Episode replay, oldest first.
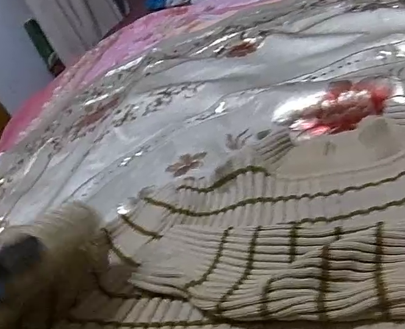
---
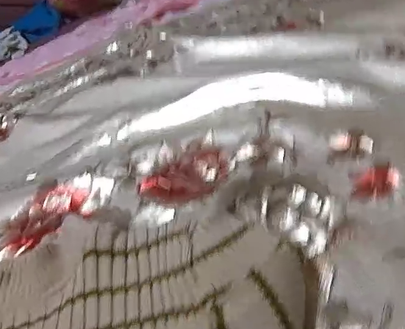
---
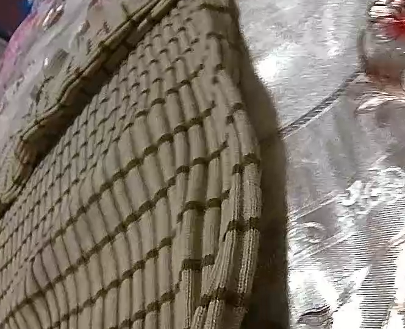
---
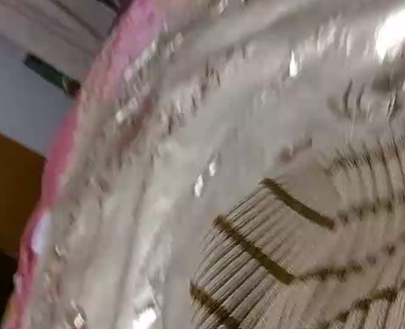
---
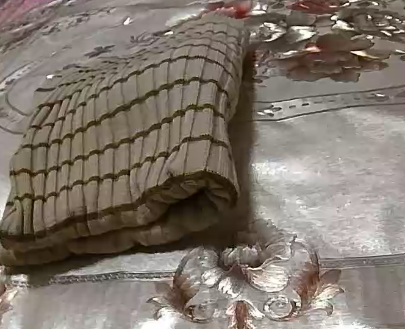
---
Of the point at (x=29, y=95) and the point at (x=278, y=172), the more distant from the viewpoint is the point at (x=29, y=95).
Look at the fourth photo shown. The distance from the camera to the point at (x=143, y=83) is 0.69 metres.
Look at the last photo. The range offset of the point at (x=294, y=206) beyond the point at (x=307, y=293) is 0.05 metres.
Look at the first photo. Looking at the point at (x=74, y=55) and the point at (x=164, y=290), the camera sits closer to the point at (x=164, y=290).
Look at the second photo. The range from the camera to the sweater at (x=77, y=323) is 0.26 metres.
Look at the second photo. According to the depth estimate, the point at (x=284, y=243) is 0.25 metres from the camera.
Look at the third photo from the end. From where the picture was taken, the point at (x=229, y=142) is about 0.19 metres away.
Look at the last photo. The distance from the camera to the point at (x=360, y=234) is 0.25 metres.
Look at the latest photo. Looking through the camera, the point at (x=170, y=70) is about 0.31 metres away.
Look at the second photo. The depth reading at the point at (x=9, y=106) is 0.71 metres.
